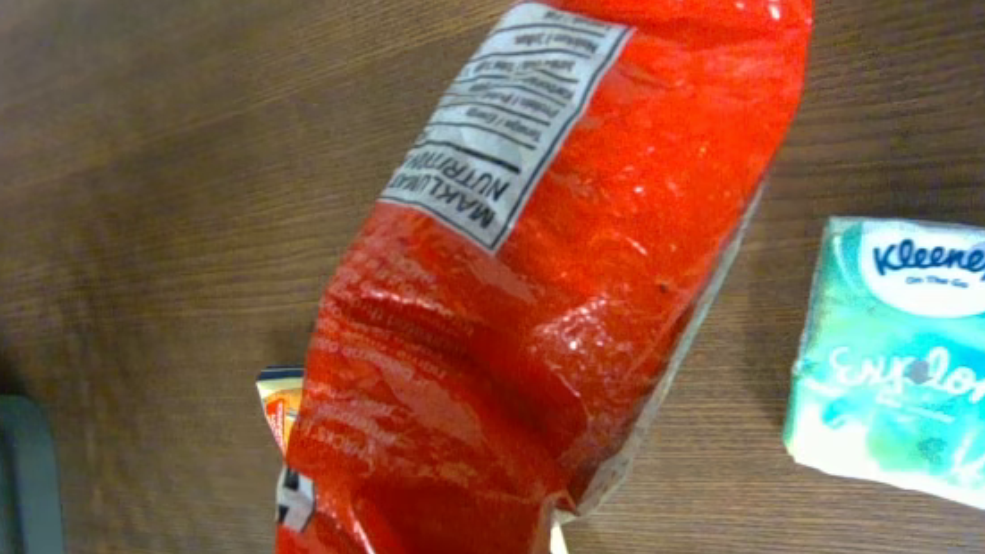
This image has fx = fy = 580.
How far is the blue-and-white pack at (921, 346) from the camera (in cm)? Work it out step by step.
True size ≈ 7.3 cm
Edge pixels: (891, 482), (948, 226)
Size in pixels = √((948 − 891)² + (482 − 226)²) = 262 px
Distance = focal length × true size / size in pixels = 580 × 7.3 / 262 = 16.2 cm
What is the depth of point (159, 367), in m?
0.35
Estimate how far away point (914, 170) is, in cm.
17.7
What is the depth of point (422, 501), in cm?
6.6
